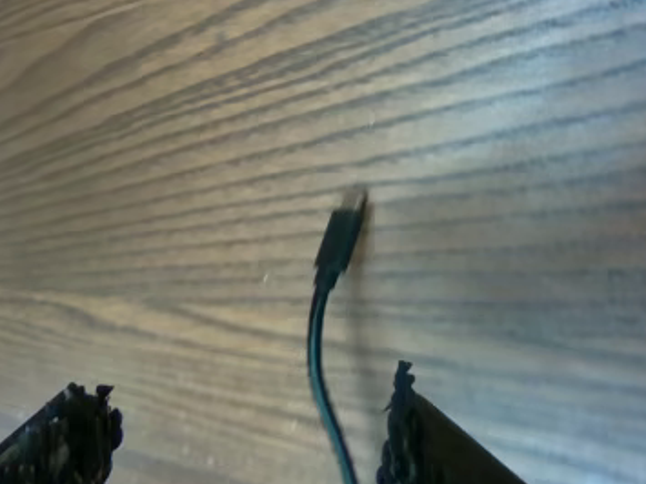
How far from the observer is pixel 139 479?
27.0 cm

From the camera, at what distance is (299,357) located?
21.8 cm

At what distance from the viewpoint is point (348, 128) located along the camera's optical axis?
192 millimetres

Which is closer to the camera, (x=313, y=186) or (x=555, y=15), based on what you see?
(x=555, y=15)

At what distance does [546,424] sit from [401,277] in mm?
59

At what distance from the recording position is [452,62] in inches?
6.85

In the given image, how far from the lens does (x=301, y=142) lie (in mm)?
200

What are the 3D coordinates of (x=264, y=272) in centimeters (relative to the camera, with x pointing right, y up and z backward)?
(-2.2, -1.1, -21.7)

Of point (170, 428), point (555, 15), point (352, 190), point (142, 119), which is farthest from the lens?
point (170, 428)

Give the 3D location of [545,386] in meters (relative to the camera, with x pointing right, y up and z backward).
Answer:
(0.063, -0.041, -0.182)

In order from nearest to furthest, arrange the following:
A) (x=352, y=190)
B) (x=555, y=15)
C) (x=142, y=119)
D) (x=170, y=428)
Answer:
(x=555, y=15) < (x=352, y=190) < (x=142, y=119) < (x=170, y=428)

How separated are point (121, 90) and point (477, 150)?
0.468 feet

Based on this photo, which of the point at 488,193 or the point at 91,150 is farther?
the point at 91,150

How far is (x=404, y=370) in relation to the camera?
0.651 ft

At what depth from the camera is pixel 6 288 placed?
289 millimetres

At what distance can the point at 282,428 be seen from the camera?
0.744 ft

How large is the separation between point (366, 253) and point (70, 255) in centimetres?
14.6

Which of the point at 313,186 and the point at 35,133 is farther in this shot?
the point at 35,133

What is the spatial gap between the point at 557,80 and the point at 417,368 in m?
0.096

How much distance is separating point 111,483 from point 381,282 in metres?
0.177

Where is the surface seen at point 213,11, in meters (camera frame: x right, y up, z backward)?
(-0.039, 0.083, -0.205)

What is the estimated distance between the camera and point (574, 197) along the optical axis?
16.8 cm

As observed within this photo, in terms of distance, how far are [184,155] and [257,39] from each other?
5.3 centimetres
